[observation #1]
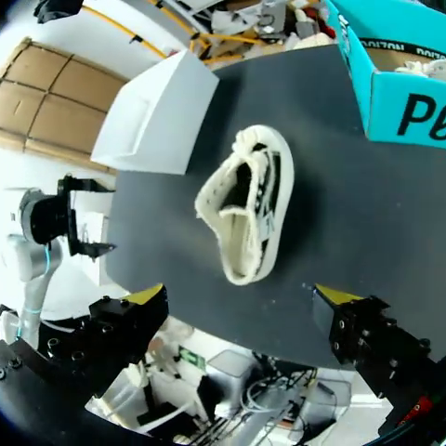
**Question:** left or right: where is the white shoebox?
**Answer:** Left.

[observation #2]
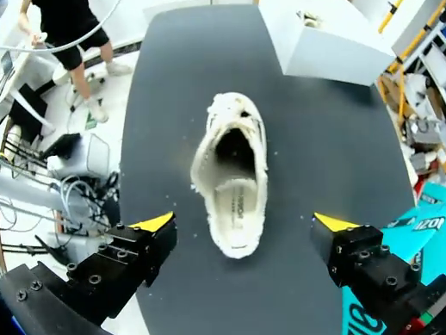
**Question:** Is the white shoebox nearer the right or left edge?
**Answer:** Right.

